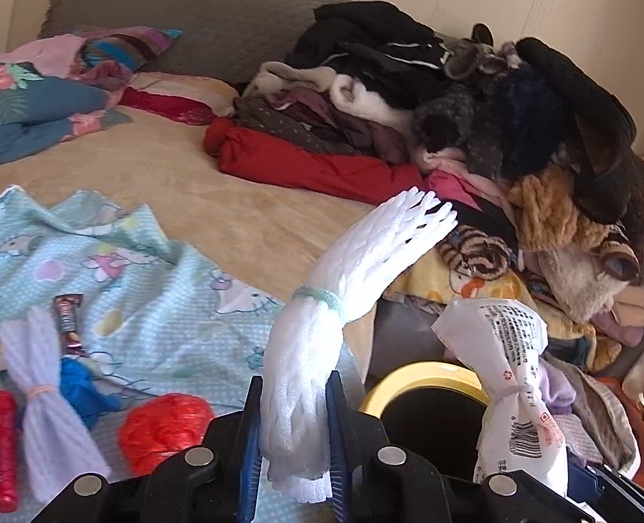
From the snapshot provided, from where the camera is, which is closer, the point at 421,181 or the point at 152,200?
the point at 152,200

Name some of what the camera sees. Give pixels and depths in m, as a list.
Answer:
- yellow-rimmed round black bin (426, 387): 0.377 m
- white printed plastic wrapper (515, 374): 0.184 m
- red tube-shaped packet (0, 451): 0.147 m
- light blue cartoon-print sheet (172, 293): 0.360 m
- crumpled red plastic bag (164, 428): 0.206 m
- blue crumpled scrap (81, 390): 0.225 m

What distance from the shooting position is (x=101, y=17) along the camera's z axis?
4.164 ft

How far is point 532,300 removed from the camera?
2.753 feet

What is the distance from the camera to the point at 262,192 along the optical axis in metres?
0.733

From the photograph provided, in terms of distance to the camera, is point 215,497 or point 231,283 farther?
point 231,283

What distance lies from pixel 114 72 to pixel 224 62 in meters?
0.487

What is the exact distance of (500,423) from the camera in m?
0.169

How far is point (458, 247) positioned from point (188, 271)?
654mm

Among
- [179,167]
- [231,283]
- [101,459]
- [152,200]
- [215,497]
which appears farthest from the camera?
[179,167]

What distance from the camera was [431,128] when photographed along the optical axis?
82.5 centimetres

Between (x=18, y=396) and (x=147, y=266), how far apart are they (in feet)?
0.711

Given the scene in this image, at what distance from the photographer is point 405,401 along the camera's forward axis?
0.361 metres

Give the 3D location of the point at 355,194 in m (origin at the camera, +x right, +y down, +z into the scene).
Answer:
(0.079, -0.156, 0.828)

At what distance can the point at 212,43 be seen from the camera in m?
1.287

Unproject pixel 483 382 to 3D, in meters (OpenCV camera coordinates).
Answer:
(0.098, 0.069, 0.194)

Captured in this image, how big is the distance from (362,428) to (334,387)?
0.74 inches

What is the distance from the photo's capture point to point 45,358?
0.664 feet
